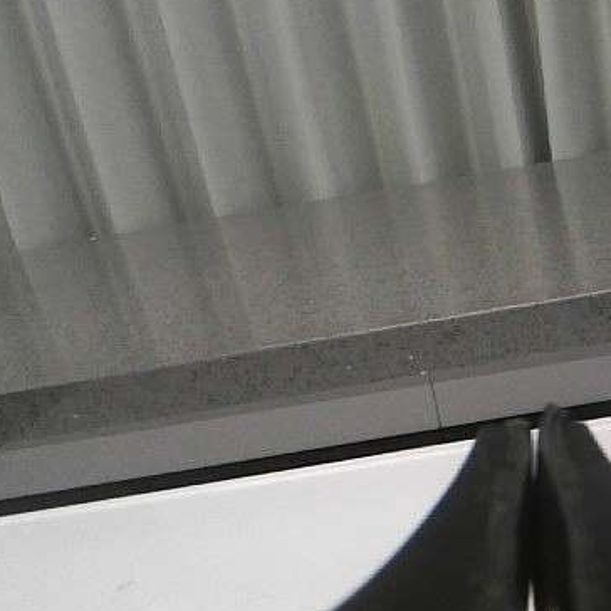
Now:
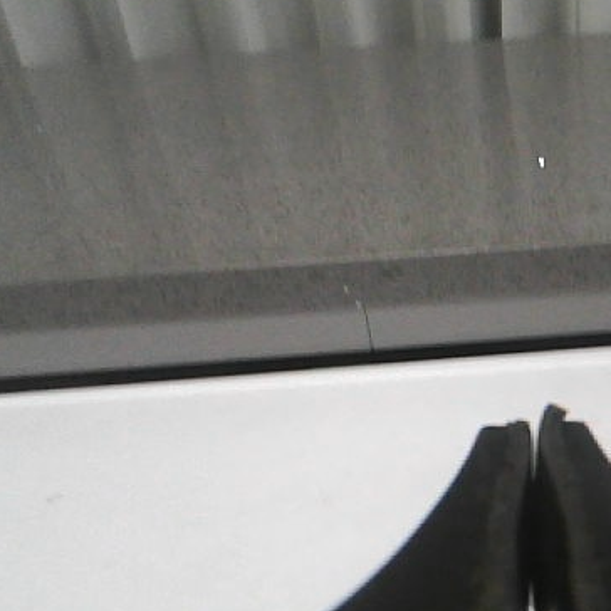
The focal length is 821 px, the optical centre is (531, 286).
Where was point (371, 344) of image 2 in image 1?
[439, 421]
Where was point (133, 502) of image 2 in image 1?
[203, 580]
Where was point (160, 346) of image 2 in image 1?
[232, 436]
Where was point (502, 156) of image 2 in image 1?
[557, 236]
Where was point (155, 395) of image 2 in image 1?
[227, 485]
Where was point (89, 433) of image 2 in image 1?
[163, 524]
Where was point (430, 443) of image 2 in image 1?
hidden
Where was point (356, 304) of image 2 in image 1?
[422, 374]
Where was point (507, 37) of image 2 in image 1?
[557, 159]
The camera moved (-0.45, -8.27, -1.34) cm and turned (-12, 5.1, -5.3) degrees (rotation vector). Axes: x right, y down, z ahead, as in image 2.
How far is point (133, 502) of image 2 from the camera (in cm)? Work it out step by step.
Match in image 1: (203, 580)
Lens distortion: small
Corrected for the turn = (203, 580) rotated by (12, -5.1, 5.3) degrees = (115, 371)
Parallax in y = 371 - 502 = -131 px
Pixels from centre = 371 - 286 = 85 px
Depth = (focal length · move down - pixels from centre · move ahead) / parallax = (821 · (-8.27) - 85 · (-1.34)) / (-131) = (-6789.67 - (-113.9)) / (-131) = -6675.77 / (-131) = 51.0 cm
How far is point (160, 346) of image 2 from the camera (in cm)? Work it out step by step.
Match in image 1: (232, 436)
Lens distortion: small
Corrected for the turn = (232, 436) rotated by (12, -5.1, 5.3) degrees = (146, 233)
Parallax in y = 233 - 346 = -113 px
Pixels from centre = 233 - 286 = -53 px
Depth = (focal length · move down - pixels from centre · move ahead) / parallax = (821 · (-8.27) - (-53) · (-1.34)) / (-113) = (-6789.67 - 71.02) / (-113) = -6860.69 / (-113) = 60.7 cm
